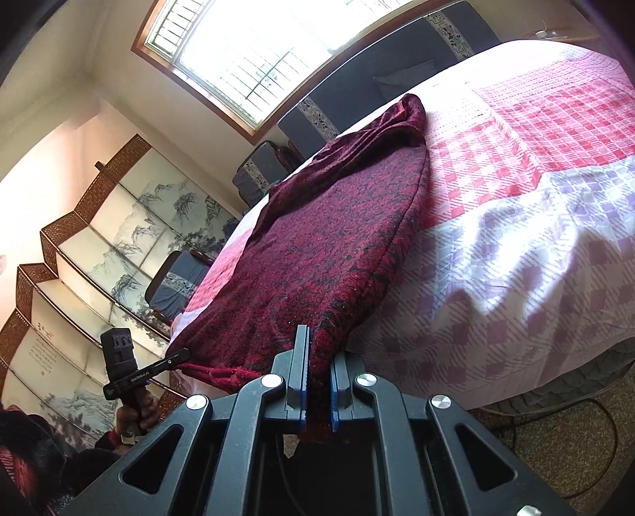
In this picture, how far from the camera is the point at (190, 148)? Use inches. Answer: The depth is 77.7in.
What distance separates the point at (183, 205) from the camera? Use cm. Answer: 203.0cm.
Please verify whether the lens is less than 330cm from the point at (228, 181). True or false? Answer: true
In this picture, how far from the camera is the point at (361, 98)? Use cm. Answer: I'd say 115.4cm.
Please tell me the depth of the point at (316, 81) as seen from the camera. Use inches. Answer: I'd estimate 51.3in.
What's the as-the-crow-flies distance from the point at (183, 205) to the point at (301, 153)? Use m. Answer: Estimated: 1.265m.
